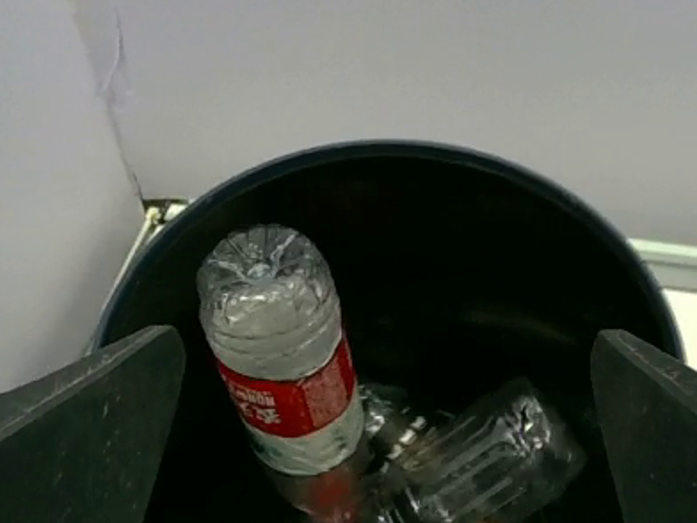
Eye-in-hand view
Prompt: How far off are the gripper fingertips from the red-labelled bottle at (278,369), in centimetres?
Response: 16 cm.

